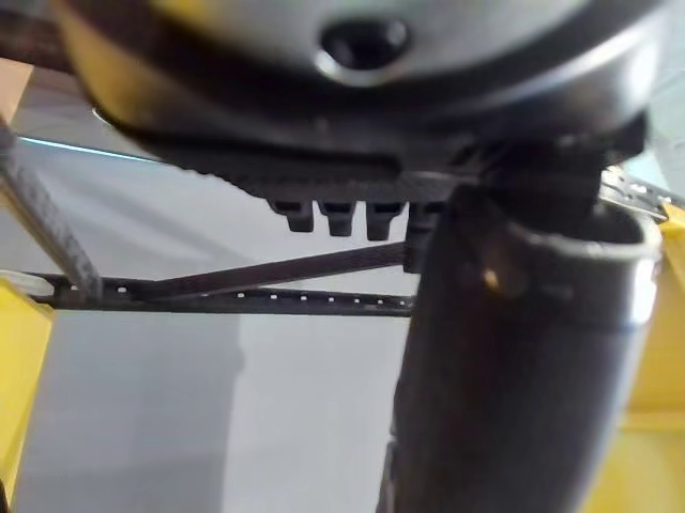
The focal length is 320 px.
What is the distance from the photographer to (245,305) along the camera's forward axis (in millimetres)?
538

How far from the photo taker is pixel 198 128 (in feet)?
0.16

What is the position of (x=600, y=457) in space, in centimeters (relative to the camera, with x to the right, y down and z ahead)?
(3.7, 2.8, 4.8)

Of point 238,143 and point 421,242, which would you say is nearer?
point 238,143

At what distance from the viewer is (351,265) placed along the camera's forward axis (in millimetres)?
412

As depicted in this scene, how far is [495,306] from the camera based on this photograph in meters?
0.05

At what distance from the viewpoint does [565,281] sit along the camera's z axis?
0.137 ft

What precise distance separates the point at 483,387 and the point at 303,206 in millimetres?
84

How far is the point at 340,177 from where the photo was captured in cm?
6.3

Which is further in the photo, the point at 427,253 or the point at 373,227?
the point at 373,227

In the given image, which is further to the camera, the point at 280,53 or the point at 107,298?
the point at 107,298

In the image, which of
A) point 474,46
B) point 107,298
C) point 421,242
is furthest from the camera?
point 107,298

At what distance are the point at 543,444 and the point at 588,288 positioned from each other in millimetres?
24

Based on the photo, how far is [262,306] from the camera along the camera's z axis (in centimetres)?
54.6

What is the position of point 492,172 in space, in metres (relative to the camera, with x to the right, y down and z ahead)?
(0.022, -0.017, 0.052)

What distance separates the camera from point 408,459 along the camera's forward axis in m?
0.06

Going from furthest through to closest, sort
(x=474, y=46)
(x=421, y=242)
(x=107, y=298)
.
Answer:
(x=107, y=298) > (x=421, y=242) > (x=474, y=46)

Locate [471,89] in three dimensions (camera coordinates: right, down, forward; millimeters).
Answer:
(15, -25, 43)

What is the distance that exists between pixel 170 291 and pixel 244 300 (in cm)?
11.0

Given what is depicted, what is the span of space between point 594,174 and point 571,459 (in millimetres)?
43

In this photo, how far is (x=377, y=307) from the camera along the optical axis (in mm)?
590

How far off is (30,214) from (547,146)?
0.37 metres

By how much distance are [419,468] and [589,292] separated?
0.04m
